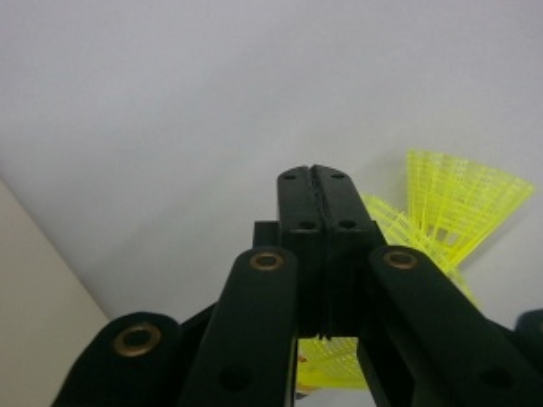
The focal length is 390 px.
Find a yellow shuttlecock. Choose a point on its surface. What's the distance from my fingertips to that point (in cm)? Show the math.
Where the fingertips would meet: pixel (300, 198), depth ≈ 10.8 cm
Yellow shuttlecock: pixel (466, 194), depth ≈ 18.3 cm
Ahead = object depth - fingertip depth = 18.3 - 10.8 = 7.5 cm
Right of the fingertips ≈ 8.2 cm
Down from the fingertips ≈ -0.5 cm
Straight-line distance = √(ahead² + right² + down²) = √(7.5² + 8.2² + (-0.5)²) = 11.1 cm
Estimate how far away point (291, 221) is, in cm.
9.4
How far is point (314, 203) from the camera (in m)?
0.10
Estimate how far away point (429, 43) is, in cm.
25.2
